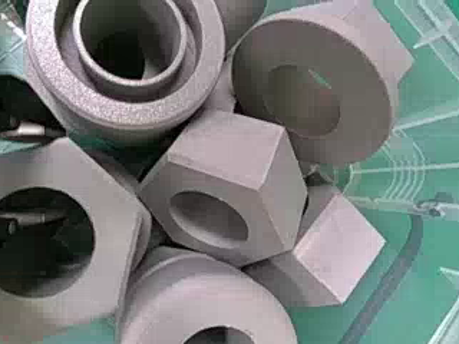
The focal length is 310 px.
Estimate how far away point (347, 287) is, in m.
0.191
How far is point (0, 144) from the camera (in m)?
0.228
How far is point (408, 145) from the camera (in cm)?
22.1
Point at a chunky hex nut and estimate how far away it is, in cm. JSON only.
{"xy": [221, 192], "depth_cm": 15.8}
